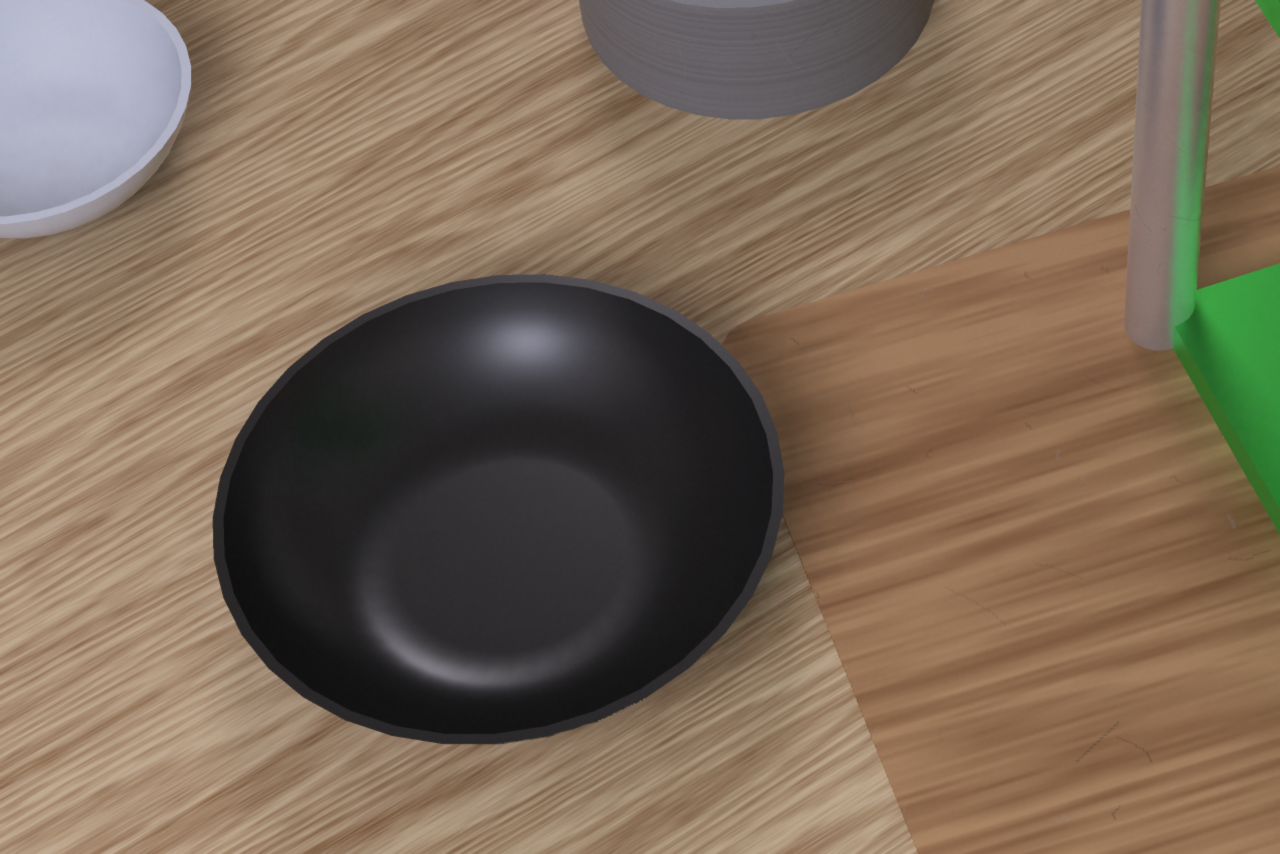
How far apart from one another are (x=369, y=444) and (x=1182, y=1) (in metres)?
0.259

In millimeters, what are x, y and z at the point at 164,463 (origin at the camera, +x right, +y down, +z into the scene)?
(-137, 11, 822)

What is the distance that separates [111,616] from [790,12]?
265 millimetres

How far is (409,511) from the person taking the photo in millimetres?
798

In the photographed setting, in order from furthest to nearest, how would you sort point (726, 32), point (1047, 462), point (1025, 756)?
point (726, 32) → point (1047, 462) → point (1025, 756)

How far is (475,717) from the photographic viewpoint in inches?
29.33

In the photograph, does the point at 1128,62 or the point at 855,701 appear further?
the point at 1128,62

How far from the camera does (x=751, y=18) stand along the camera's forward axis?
84.5 cm

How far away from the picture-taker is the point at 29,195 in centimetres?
88.6

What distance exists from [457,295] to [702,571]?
0.111m

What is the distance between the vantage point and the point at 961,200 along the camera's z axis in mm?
852

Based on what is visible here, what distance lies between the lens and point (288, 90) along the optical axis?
35.76 inches

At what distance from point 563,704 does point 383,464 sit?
10.1 centimetres

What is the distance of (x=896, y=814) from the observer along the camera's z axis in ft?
2.393

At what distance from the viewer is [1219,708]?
29.03 inches

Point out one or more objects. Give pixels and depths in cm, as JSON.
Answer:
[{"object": "bowl", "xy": [498, 509], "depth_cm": 79.5}]

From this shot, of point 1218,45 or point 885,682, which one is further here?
point 1218,45

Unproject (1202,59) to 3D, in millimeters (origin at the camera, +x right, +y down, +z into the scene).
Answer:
(142, -92, 718)
